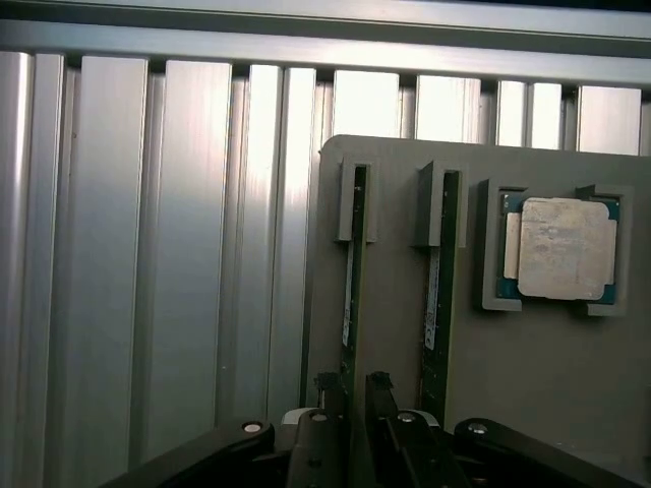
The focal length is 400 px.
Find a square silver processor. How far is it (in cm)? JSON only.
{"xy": [565, 248], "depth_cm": 17.1}
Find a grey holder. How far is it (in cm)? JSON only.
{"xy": [570, 398], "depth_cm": 18.4}
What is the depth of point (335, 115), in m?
0.19
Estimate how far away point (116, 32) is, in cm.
18.8
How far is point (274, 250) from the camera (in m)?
0.19
